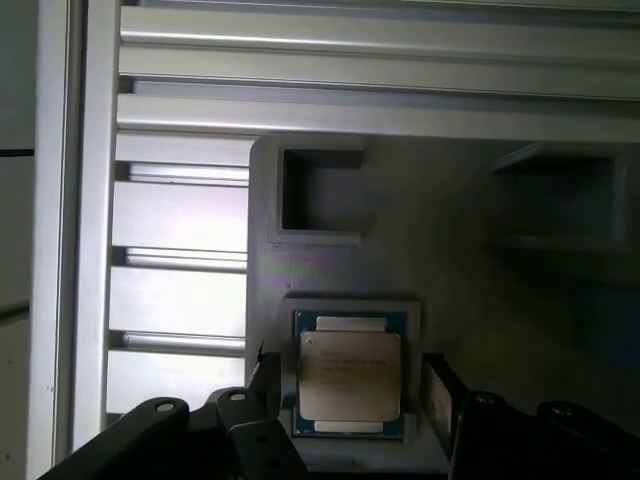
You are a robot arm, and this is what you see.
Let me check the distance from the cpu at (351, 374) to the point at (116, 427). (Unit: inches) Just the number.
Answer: 3.8
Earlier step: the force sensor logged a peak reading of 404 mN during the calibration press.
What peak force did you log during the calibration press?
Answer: 404 mN
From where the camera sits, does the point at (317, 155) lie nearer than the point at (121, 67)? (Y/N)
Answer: Y
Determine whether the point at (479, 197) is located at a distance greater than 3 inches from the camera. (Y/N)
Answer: Y
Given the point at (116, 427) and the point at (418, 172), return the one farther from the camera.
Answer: point at (418, 172)
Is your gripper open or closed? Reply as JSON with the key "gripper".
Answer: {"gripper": "open"}
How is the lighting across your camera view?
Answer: Uneven: bright at left, dark at right
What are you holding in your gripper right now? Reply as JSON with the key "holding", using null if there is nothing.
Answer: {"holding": null}
